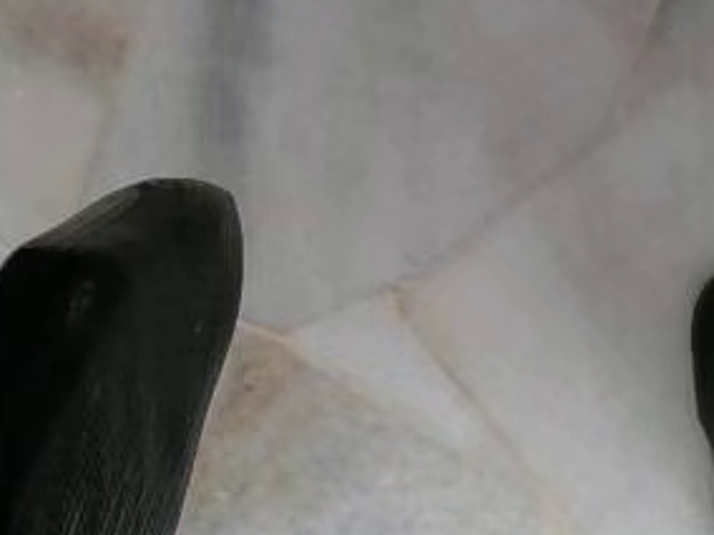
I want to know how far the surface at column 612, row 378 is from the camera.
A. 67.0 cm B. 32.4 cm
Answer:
A
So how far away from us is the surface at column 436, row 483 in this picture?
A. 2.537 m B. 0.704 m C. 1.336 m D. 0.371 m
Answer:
B
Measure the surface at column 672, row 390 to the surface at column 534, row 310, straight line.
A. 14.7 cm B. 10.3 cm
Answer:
B
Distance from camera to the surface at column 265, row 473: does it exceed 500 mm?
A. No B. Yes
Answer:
B
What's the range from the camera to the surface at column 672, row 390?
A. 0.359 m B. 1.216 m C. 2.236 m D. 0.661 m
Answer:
D
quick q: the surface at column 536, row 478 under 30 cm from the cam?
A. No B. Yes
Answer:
A
